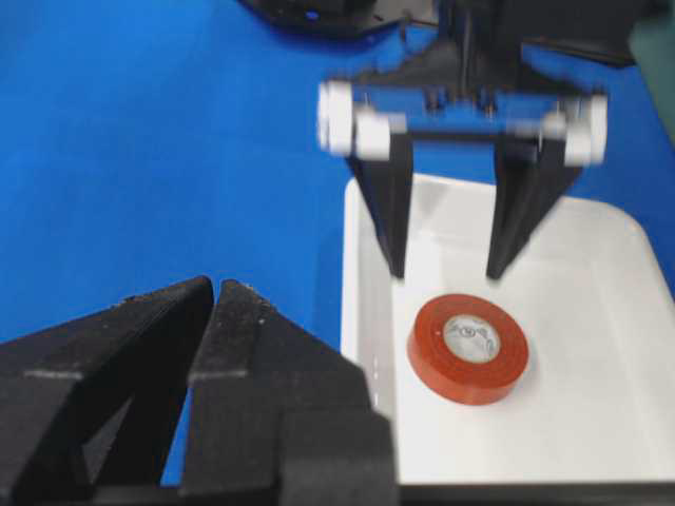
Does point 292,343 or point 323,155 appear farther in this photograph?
point 323,155

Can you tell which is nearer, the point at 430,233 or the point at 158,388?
the point at 158,388

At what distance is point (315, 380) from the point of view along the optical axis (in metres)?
0.072

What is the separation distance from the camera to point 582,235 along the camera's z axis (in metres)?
0.495

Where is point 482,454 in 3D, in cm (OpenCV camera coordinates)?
(8.2, 10.5, 37.5)

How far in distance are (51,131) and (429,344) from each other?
333mm

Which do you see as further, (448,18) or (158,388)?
(448,18)

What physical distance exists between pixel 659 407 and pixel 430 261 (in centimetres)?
17.0

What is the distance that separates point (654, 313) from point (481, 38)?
0.260m

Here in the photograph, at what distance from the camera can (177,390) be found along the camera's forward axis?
4.60 inches

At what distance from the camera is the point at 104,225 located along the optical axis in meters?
0.463

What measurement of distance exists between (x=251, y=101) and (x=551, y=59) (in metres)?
0.319

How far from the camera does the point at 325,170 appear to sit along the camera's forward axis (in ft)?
1.760

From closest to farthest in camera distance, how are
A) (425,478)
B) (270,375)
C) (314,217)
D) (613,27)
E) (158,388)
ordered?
(270,375) < (158,388) < (613,27) < (425,478) < (314,217)

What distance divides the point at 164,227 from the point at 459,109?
0.815ft

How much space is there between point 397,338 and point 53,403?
366mm

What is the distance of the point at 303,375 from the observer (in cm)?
7.4

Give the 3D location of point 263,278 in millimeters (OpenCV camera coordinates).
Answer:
(-46, 11, 449)

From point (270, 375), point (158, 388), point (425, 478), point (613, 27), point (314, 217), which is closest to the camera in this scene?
point (270, 375)

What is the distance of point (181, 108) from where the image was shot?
0.566 meters

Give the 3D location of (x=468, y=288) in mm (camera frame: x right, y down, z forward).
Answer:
(93, 17, 468)

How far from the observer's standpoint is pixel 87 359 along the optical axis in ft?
0.259

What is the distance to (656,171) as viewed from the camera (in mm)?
598
